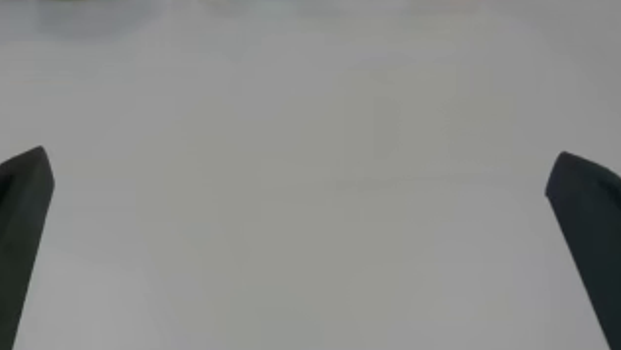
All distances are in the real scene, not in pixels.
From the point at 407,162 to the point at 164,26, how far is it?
20.8 centimetres

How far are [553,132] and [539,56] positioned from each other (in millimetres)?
85

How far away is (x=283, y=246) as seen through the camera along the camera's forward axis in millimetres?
300

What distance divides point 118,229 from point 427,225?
0.493 ft

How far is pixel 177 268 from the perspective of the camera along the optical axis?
0.936ft

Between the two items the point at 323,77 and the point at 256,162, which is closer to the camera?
the point at 256,162

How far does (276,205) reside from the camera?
1.050 feet

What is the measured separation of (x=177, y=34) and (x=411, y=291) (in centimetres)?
25.5

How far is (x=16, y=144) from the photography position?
0.342m

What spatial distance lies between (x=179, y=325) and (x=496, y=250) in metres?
0.151

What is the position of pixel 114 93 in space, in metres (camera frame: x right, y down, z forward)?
(-0.121, -0.050, 0.383)

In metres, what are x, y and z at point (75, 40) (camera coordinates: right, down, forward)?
(-0.162, -0.093, 0.427)

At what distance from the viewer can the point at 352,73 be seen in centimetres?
41.3

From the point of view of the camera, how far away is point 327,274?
0.949 ft

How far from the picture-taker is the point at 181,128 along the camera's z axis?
36.2 centimetres

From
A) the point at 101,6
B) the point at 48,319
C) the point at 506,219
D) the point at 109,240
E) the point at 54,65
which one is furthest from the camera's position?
the point at 101,6

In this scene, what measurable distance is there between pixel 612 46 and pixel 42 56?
384 mm

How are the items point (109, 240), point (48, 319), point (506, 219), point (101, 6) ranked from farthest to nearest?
1. point (101, 6)
2. point (506, 219)
3. point (109, 240)
4. point (48, 319)

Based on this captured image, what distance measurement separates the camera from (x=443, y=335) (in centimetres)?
26.9

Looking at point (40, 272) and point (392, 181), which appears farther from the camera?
point (392, 181)

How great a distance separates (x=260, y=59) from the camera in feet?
1.378

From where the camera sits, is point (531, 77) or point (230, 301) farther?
point (531, 77)

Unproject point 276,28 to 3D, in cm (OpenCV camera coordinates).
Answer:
(-2.5, -10.3, 45.0)
